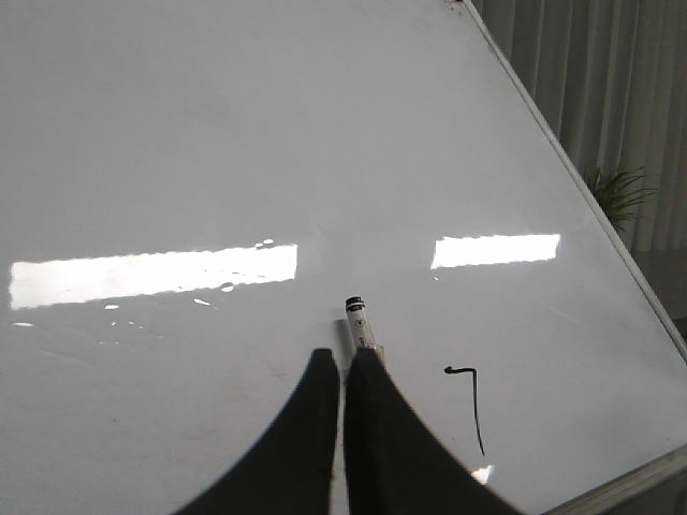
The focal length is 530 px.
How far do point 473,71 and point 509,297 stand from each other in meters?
0.36

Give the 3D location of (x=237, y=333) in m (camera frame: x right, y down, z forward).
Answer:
(-0.072, 0.066, 0.358)

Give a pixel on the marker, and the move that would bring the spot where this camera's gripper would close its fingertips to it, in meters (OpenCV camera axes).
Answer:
(360, 320), offset (0.012, 0.031, 0.288)

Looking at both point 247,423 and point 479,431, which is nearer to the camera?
point 247,423

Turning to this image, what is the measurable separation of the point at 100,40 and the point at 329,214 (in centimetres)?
23.1

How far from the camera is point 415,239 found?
0.49 meters

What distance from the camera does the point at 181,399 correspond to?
319mm

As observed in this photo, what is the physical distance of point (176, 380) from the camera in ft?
1.06

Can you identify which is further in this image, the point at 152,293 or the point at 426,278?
the point at 426,278

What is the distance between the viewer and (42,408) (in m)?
0.28

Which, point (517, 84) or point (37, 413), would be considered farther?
point (517, 84)

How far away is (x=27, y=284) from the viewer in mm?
311

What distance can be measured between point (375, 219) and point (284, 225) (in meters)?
0.09

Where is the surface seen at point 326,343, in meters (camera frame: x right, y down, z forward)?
(-0.013, 0.079, 0.387)

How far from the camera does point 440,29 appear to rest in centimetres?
75.2

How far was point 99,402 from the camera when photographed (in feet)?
0.97

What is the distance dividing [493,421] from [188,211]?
288mm

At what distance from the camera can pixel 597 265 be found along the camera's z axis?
0.62m

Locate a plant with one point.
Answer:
[617,193]
